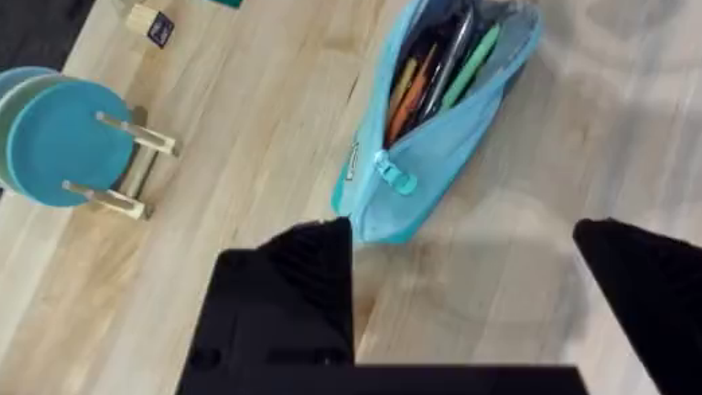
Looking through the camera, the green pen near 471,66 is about 15.6 inches away.
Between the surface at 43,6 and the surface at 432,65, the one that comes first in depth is the surface at 432,65.
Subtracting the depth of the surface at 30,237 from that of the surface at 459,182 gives -2.6 inches.
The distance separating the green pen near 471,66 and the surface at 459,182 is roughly 3.9 inches.
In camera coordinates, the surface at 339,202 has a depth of 16.9 inches.
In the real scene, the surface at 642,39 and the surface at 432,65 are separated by 7.3 inches, point to point.
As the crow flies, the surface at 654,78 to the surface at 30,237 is 23.9 inches.
